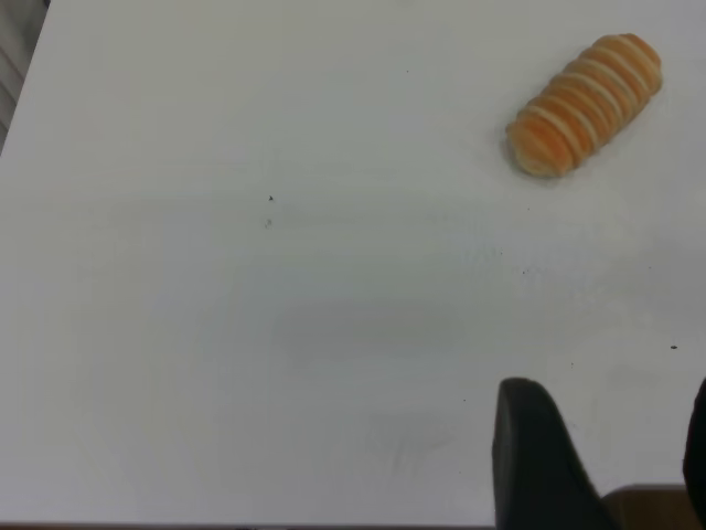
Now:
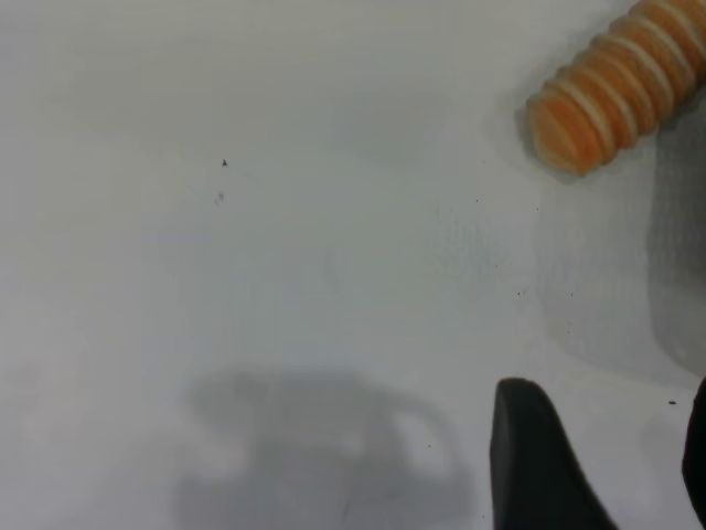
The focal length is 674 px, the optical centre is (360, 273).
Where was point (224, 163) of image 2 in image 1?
[270, 197]
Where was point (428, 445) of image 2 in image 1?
[462, 400]
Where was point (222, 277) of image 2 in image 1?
[273, 280]
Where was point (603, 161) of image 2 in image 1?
[575, 165]
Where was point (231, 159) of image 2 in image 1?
[275, 193]
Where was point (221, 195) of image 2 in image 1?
[269, 220]
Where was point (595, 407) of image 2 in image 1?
[603, 358]
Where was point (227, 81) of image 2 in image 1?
[269, 139]
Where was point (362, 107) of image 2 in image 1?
[377, 148]
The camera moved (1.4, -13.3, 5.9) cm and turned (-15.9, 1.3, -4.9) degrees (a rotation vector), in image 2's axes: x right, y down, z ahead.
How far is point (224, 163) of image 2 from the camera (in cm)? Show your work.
Same point in image 1: (270, 197)
Lens distortion: small
Without the rotation = (270, 197) rotated by (15.9, -1.3, 4.9) degrees = (263, -13)
Parallax in y = -13 - 163 = -176 px
Pixels from centre = -13 - 273 = -286 px
Depth = (focal length * move down - pixels from centre * move ahead) / parallax = (674 * (-13.3) - (-286) * 5.9) / (-176) = (-8964.2 - (-1687.4)) / (-176) = -7276.8 / (-176) = 41.3 cm
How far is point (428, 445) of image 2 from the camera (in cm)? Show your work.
Same point in image 1: (462, 400)
Lens distortion: small
Without the rotation = (462, 400) rotated by (15.9, -1.3, 4.9) degrees = (442, 219)
Parallax in y = 219 - 445 = -226 px
Pixels from centre = 219 - 273 = -54 px
Depth = (focal length * move down - pixels from centre * move ahead) / parallax = (674 * (-13.3) - (-54) * 5.9) / (-226) = (-8964.2 - (-318.6)) / (-226) = -8645.6 / (-226) = 38.3 cm
